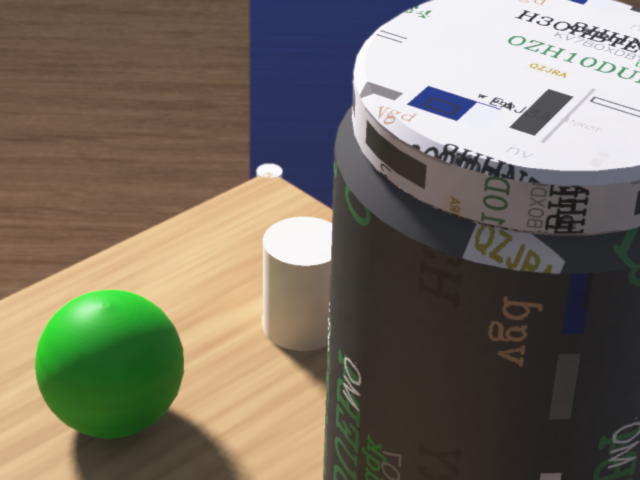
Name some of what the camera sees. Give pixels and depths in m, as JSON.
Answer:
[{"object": "ball", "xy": [109, 363], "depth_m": 0.398}]

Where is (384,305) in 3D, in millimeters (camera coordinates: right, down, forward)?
(13, 14, 321)

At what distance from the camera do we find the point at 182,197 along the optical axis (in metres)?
3.102

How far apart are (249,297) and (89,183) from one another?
8.855 feet

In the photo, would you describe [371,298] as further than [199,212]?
No

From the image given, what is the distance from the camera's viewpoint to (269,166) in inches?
21.09

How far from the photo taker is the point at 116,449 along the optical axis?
0.420m

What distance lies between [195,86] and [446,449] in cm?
316.9

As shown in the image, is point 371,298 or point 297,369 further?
point 297,369

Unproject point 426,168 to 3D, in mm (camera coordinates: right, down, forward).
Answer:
(21, -14, 300)

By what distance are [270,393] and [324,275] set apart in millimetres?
37

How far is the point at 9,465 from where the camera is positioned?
0.414m

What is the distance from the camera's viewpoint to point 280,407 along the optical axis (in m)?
0.435

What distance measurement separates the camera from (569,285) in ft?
0.983

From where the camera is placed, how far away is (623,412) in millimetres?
324

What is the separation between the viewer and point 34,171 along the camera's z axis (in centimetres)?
316.5

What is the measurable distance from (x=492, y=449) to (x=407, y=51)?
0.085 meters
